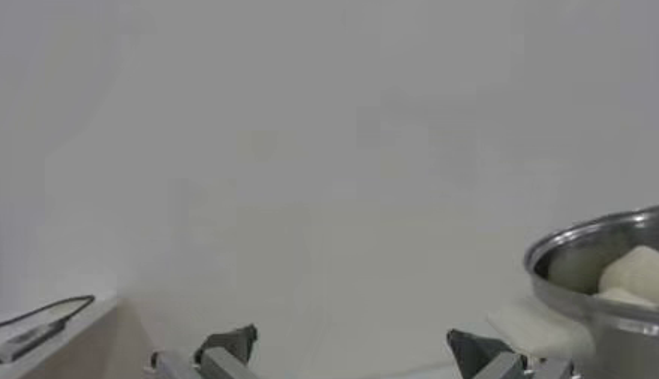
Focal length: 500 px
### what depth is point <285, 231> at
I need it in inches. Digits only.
26.5

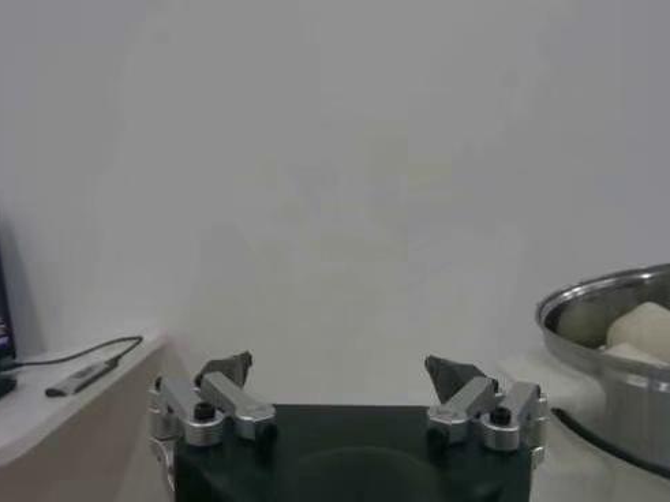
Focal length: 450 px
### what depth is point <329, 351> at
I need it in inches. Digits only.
27.1

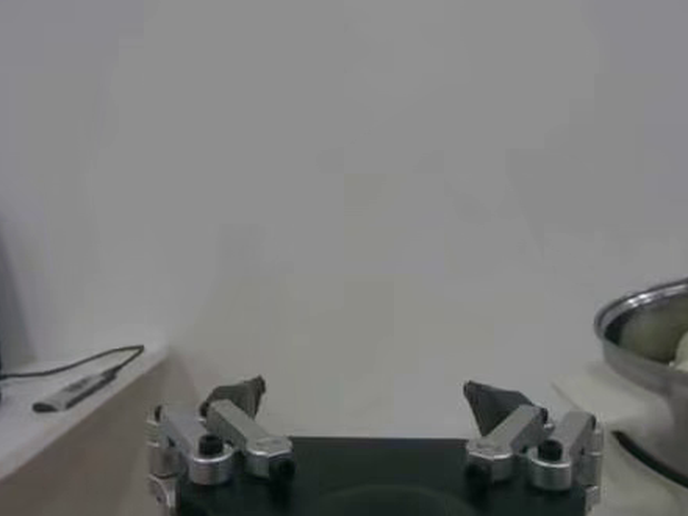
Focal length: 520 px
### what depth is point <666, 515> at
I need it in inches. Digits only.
12.3

